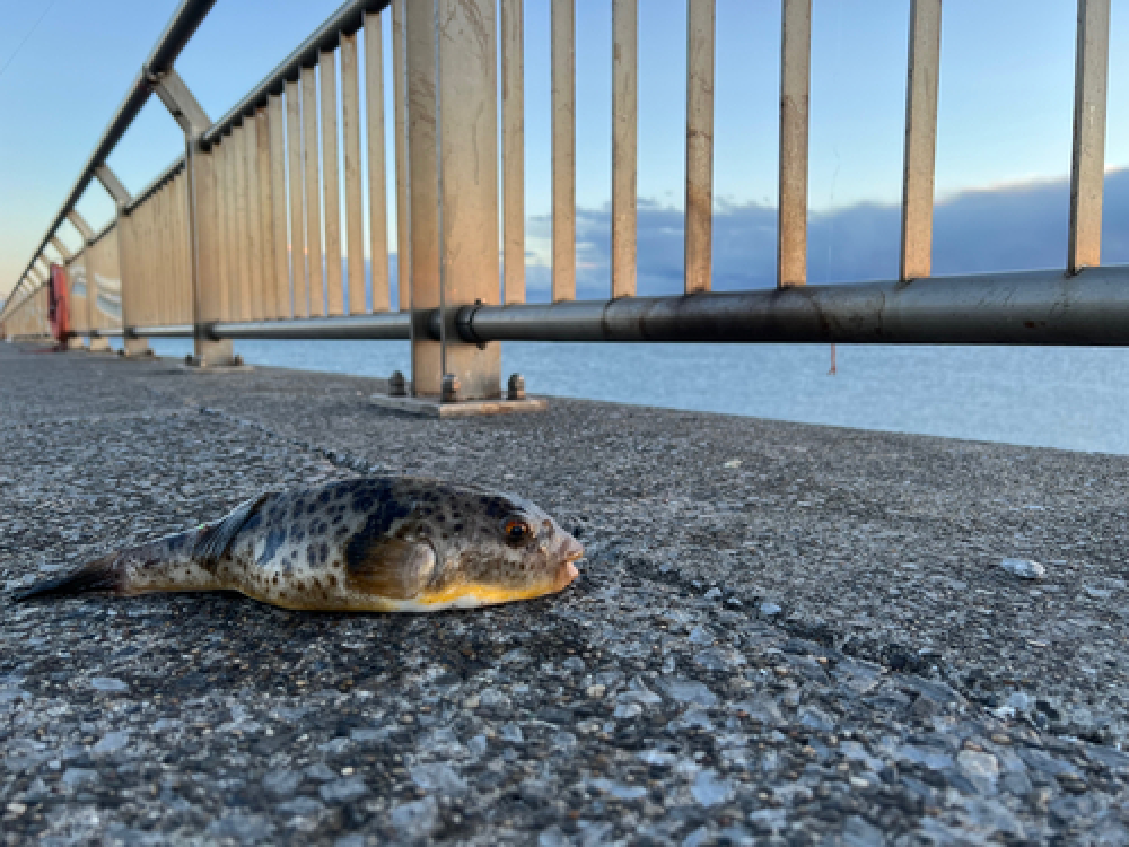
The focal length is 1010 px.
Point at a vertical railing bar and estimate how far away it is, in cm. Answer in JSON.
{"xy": [375, 159], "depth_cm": 243.2}
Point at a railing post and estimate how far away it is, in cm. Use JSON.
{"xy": [199, 220], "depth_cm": 388.7}
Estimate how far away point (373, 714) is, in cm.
92.4
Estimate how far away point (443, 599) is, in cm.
103.8
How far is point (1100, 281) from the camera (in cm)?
130.0
